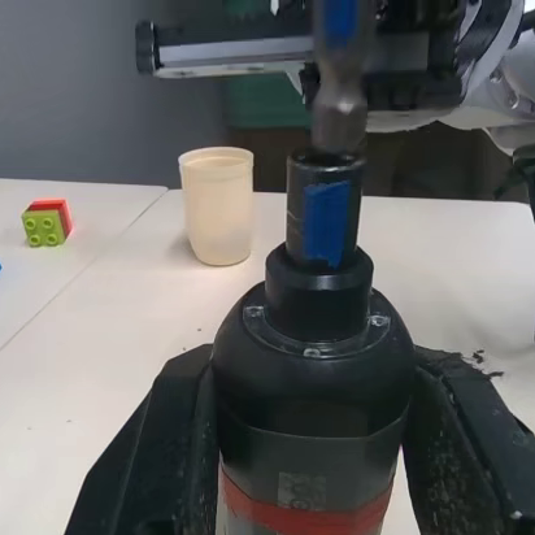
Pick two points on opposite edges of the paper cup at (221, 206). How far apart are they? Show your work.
Actual span ≈ 5.9 cm
Edges: (183, 206), (253, 206)
Apparent span = 253 - 183 = 70 px
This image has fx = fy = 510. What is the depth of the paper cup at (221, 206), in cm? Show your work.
Distance = focal length · actual span / apparent span = 510 · 5.9 / 70 = 43.0 cm
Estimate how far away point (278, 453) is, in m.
0.079
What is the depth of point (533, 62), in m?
0.204
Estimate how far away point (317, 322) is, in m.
0.073
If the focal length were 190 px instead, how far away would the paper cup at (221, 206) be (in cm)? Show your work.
Distance = focal length · actual span / apparent span = 190 · 5.9 / 70 = 16.0 cm
